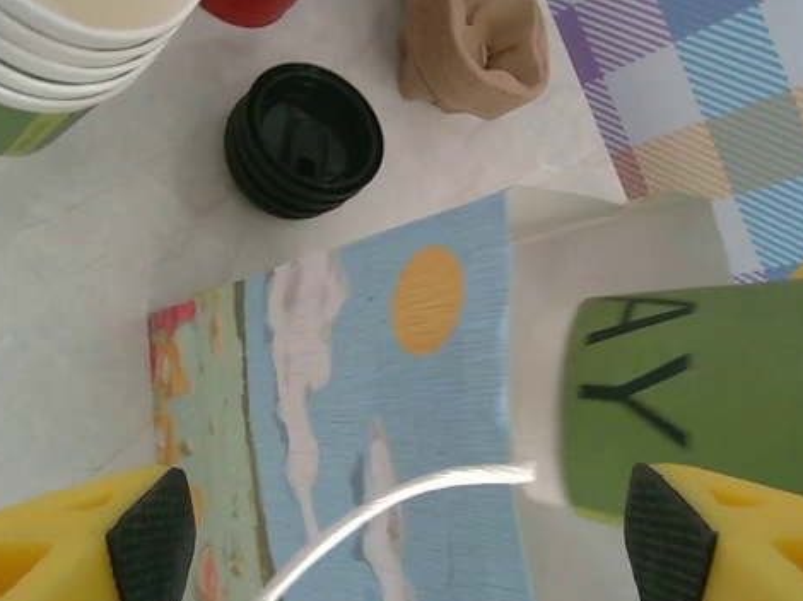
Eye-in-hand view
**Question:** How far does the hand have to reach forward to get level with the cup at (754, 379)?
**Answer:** Approximately 5.7 centimeters

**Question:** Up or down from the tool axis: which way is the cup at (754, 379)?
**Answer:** Down

